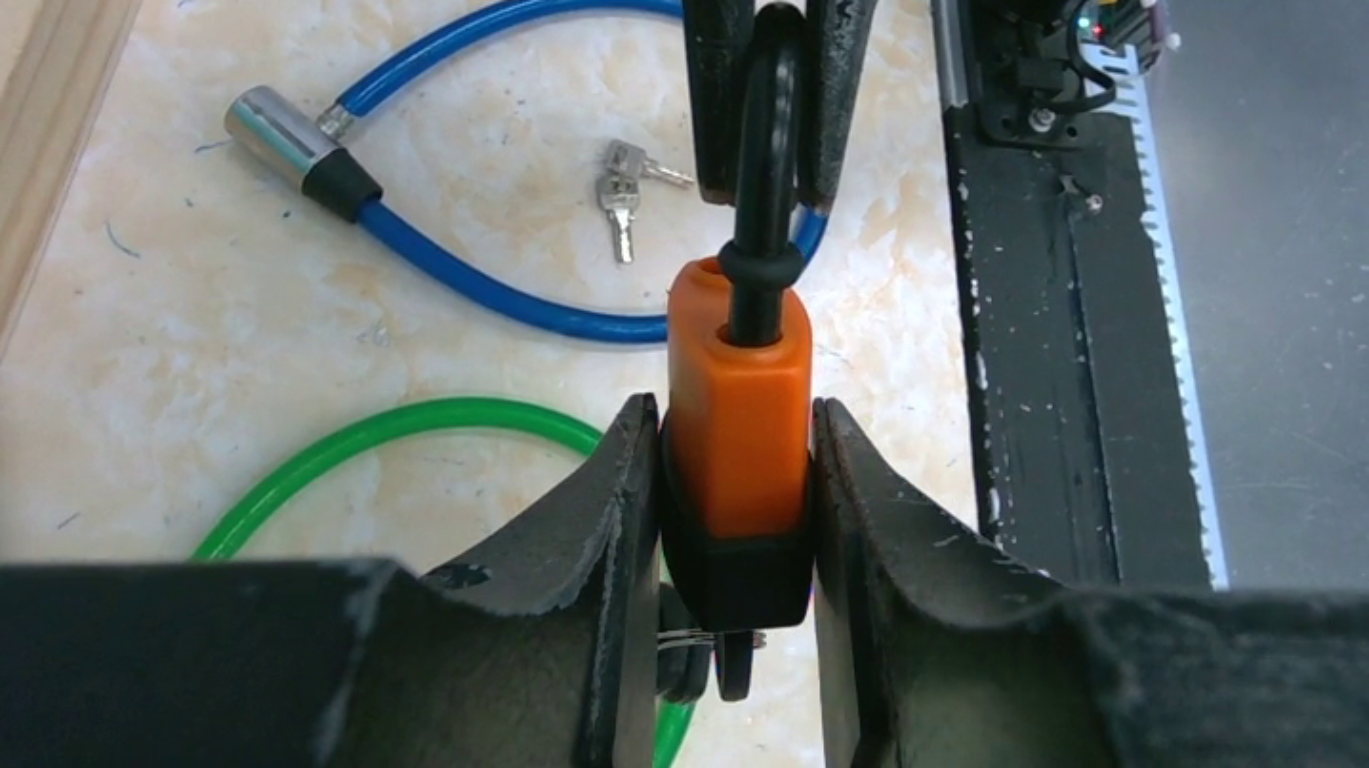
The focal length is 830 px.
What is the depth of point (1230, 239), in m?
0.469
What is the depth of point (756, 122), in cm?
9.8
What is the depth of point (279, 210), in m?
0.332
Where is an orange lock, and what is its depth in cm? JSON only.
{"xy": [742, 389], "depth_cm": 10.2}
